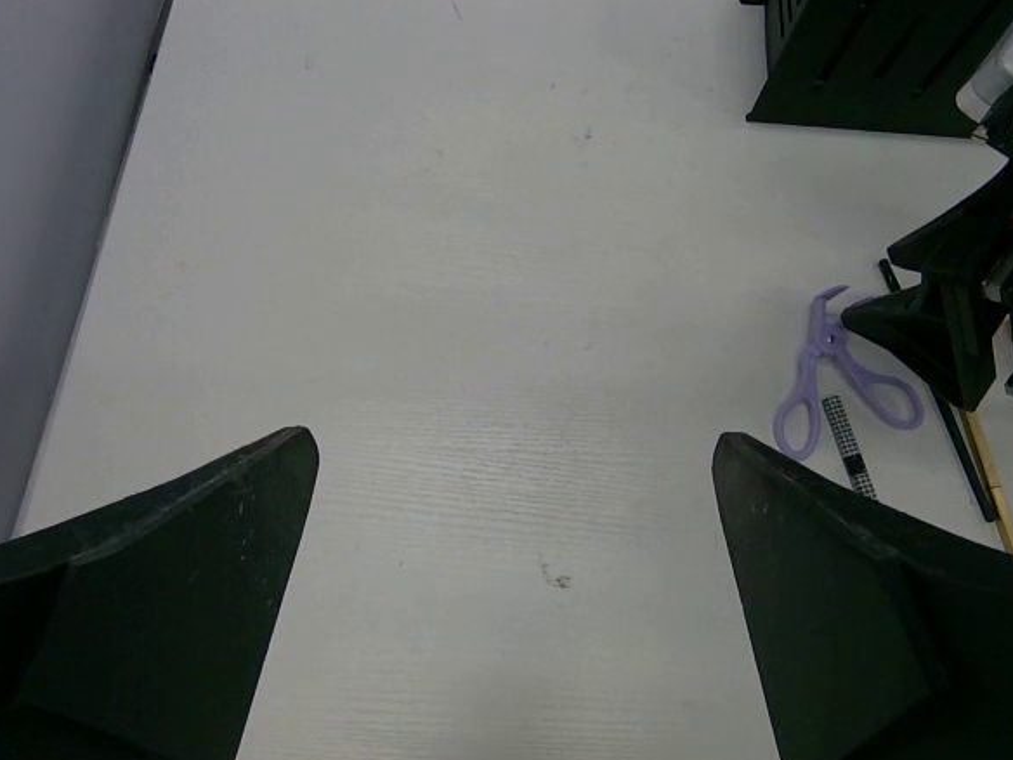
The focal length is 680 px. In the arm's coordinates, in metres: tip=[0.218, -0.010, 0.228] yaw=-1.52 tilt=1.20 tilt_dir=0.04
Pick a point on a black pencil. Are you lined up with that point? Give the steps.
Black pencil: at (953, 425)
Spot straight below the gripper: (510, 529)
Gap right in the image ≈ 0.252 m
Gap up in the image ≈ 0.060 m
Image right, in the arm's axes = (cos(yaw), sin(yaw)) = (cos(-1.52), sin(-1.52)) = (0.051, -0.999)
Image up, in the arm's axes = (-sin(yaw), cos(yaw)) = (0.999, 0.051)
Move = gap right × image right + gap up × image up = 0.252 × (0.051, -0.999) + 0.060 × (0.999, 0.051) = (0.073, -0.249) m
Target = tip + move = (0.218, -0.010) + (0.073, -0.249) = (0.291, -0.259) m
Distance to move = √(0.073² + (-0.249)²) = 0.259 m
Lined up (within 0.02 m)? 0.259 ≥ 0.02, so no
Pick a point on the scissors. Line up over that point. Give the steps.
Scissors: at (826, 330)
Spot straight below the gripper: (510, 529)
Gap right in the image ≈ 0.185 m
Gap up in the image ≈ 0.118 m
Image right, in the arm's axes = (cos(yaw), sin(yaw)) = (cos(-1.52), sin(-1.52)) = (0.051, -0.999)
Image up, in the arm's axes = (-sin(yaw), cos(yaw)) = (0.999, 0.051)
Move = gap right × image right + gap up × image up = 0.185 × (0.051, -0.999) + 0.118 × (0.999, 0.051) = (0.127, -0.179) m
Target = tip + move = (0.218, -0.010) + (0.127, -0.179) = (0.345, -0.189) m
Distance to move = √(0.127² + (-0.179)²) = 0.219 m
Already lined up (within 0.02 m)? 0.219 ≥ 0.02, so no
